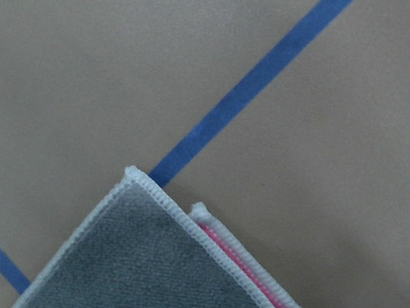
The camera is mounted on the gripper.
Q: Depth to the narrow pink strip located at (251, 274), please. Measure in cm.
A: The depth is 16.7 cm.
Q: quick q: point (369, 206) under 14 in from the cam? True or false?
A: true
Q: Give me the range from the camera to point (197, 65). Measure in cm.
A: Estimated at 16.7 cm.
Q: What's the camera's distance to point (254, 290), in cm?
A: The camera is 16.3 cm from point (254, 290).
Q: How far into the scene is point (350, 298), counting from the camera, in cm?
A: 16.1 cm.
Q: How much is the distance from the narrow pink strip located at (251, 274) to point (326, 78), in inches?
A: Approximately 3.8 in.
